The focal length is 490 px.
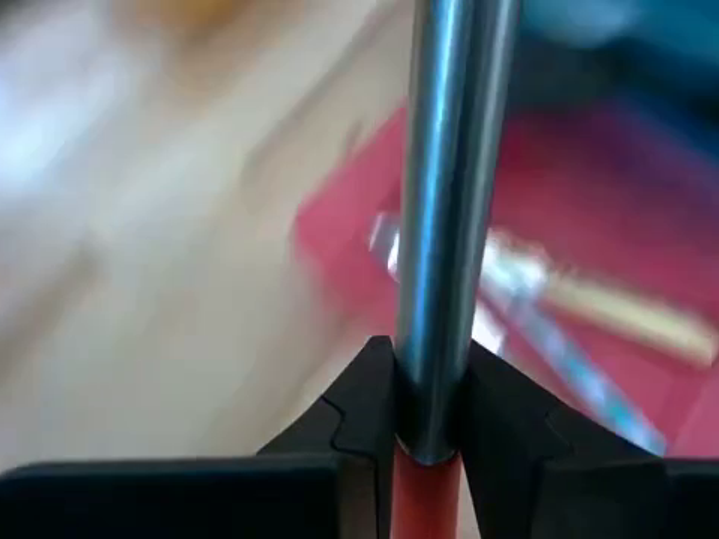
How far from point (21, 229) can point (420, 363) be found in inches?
12.42

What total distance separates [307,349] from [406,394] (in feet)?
0.681

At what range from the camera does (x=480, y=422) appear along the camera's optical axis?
0.079 metres

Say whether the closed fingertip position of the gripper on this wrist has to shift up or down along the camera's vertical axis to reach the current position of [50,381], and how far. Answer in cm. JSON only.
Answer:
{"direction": "down", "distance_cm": 4.3}

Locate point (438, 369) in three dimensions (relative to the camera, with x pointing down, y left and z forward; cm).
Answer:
(1.7, -1.3, 8.2)

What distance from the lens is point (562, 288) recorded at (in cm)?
29.5

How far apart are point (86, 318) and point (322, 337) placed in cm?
13.9

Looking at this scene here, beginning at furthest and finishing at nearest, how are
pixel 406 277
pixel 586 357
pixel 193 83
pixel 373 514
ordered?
pixel 193 83, pixel 586 357, pixel 406 277, pixel 373 514

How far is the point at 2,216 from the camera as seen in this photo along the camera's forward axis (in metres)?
0.308

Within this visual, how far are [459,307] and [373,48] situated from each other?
32.8cm

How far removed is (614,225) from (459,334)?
0.287 m

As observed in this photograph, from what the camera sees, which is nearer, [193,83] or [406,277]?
[406,277]

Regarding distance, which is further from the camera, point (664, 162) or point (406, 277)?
point (664, 162)

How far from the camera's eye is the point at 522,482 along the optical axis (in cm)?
6.3

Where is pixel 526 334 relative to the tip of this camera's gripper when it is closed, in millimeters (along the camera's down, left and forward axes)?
(20, -87, 182)

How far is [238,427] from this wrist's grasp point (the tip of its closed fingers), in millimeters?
196

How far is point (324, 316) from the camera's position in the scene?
29.4cm

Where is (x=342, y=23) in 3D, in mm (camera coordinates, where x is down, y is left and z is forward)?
(-185, 13, 365)

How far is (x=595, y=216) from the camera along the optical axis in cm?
31.9

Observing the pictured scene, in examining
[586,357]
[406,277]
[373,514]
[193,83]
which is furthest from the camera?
[193,83]

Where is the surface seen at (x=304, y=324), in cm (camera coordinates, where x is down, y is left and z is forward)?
(3.3, 3.2, 29.3)

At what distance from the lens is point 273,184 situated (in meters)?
0.321

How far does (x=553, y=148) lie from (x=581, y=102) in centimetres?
3.9

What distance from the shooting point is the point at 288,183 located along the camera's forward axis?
0.322m

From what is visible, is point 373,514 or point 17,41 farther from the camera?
point 17,41

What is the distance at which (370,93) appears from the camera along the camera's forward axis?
0.346 m

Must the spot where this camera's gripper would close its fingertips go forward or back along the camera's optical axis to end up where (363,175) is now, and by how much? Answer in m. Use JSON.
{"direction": "forward", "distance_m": 0.180}
